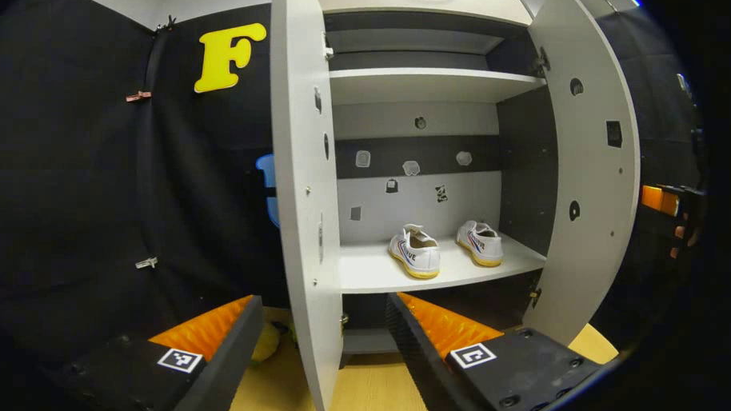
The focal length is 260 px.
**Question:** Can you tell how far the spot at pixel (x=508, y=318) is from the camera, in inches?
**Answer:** About 20.8 in.

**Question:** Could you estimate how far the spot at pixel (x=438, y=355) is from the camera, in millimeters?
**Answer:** About 87 mm.

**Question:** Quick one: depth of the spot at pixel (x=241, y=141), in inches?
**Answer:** About 30.0 in.

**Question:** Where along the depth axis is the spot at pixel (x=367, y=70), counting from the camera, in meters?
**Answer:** About 0.413 m.

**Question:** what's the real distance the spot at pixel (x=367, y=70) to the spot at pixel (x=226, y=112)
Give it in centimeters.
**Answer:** About 59.1 cm.

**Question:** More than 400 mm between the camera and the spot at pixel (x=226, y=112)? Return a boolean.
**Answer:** True

